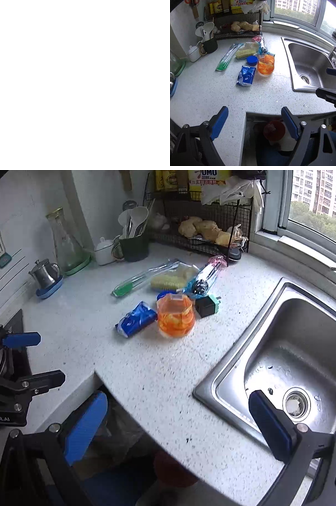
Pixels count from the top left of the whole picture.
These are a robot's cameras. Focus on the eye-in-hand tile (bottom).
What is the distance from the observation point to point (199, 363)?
0.259 meters

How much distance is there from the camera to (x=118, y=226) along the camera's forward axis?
20.40 inches

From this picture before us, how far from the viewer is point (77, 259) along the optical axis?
1.704 feet

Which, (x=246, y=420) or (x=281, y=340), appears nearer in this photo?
(x=246, y=420)

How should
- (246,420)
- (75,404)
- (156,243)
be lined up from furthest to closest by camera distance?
(156,243) → (75,404) → (246,420)

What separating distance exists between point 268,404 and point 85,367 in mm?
296

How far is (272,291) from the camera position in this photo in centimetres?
34.0

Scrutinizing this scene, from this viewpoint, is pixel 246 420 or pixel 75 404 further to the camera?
pixel 75 404

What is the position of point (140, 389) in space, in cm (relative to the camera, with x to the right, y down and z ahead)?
(-4.3, 7.8, 24.6)

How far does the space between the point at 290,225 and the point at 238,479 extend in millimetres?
677

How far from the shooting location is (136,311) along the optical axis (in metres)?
0.314

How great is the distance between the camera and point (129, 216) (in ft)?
1.417

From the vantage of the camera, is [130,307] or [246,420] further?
[130,307]

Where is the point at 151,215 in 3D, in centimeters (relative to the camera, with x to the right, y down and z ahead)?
(-7.1, -46.8, 51.3)

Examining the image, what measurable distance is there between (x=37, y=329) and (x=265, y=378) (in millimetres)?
676

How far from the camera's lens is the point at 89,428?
7.9 cm

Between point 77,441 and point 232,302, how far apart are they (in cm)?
34.6

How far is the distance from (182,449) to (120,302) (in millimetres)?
325

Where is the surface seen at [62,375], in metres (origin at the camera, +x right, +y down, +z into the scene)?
(-0.106, 0.036, 0.141)

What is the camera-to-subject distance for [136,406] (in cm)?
23.1

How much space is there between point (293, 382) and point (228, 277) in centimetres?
35.9

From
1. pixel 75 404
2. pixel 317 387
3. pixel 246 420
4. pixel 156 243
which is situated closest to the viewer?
pixel 246 420

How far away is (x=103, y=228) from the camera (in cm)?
48.7
